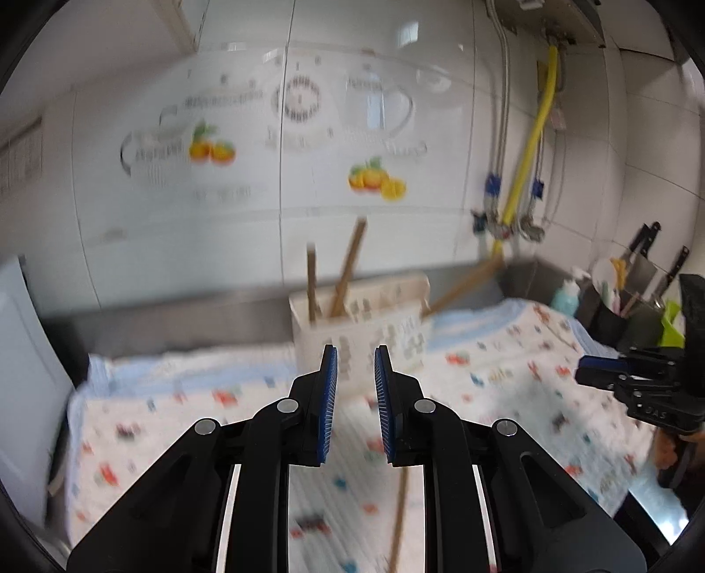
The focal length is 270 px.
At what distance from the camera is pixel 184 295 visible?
354mm

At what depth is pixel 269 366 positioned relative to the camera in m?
0.39

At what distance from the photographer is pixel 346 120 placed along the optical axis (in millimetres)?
332

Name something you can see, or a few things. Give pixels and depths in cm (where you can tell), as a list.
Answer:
- bottle (565, 298): 48.9 cm
- dark caddy (610, 317)

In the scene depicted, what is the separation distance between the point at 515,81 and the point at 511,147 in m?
0.16

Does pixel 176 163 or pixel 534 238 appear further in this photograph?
pixel 534 238

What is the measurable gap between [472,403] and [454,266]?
277 millimetres

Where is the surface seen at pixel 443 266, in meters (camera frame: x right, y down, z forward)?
(0.173, -0.038, 0.517)

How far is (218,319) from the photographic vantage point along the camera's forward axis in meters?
0.36

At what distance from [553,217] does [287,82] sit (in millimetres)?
677

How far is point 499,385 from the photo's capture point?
0.38 m

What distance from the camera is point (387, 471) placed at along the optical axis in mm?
258

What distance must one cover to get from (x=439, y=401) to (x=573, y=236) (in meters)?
0.54

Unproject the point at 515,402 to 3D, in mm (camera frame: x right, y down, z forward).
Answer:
(250, 184, 343)

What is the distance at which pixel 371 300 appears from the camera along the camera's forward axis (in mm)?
371

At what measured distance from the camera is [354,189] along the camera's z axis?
1.267ft

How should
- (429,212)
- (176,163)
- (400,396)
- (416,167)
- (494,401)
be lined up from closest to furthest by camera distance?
(400,396), (176,163), (494,401), (416,167), (429,212)

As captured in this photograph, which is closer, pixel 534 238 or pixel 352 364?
pixel 352 364
